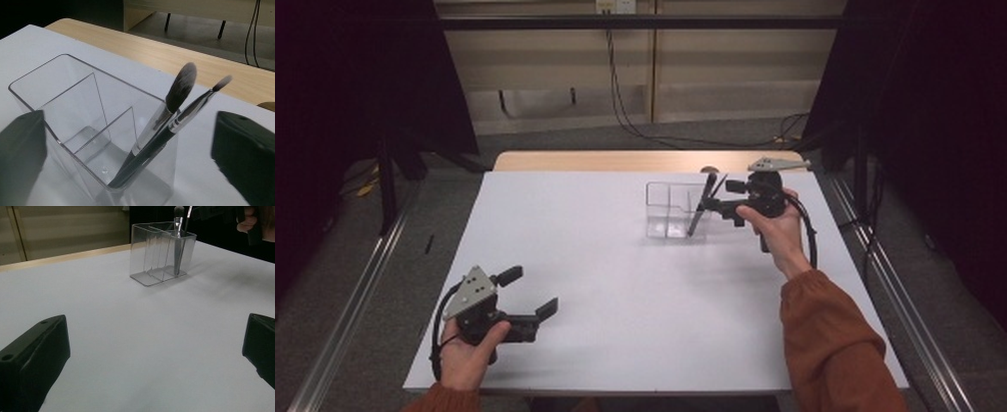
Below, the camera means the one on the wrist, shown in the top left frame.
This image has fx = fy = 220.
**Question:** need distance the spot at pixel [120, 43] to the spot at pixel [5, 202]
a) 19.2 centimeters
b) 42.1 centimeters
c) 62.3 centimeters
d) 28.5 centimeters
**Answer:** b

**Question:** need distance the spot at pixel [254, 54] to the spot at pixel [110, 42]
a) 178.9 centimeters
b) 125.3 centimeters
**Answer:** b

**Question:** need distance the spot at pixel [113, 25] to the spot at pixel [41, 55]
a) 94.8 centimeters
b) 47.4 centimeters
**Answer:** a

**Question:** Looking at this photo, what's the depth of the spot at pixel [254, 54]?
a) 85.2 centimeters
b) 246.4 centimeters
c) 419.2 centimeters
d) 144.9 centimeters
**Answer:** d

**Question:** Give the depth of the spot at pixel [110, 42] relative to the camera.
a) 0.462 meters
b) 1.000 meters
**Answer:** a

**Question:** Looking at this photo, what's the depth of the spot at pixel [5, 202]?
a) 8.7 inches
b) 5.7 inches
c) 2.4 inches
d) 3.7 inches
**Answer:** c

